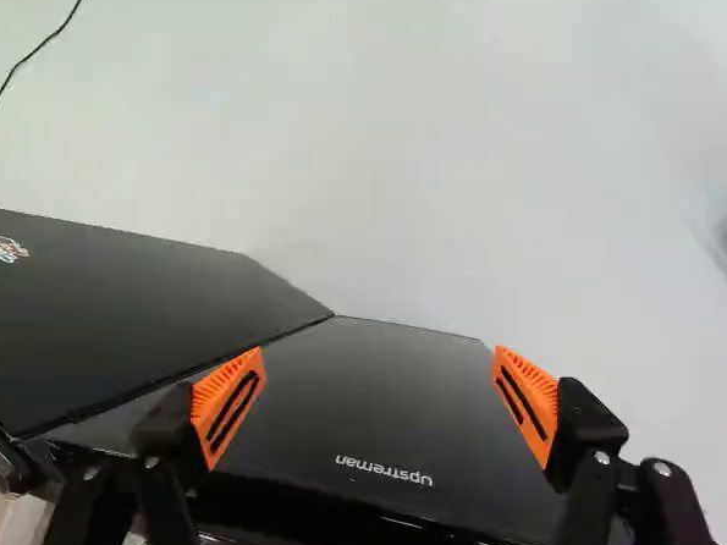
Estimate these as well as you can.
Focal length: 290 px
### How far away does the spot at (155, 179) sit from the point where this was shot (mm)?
1129

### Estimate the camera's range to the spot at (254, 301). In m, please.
0.667

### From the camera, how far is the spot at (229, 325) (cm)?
49.1

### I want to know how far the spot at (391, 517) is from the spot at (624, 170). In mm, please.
1145

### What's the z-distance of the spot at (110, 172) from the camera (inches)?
45.9

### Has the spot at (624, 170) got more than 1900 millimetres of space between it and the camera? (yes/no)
no

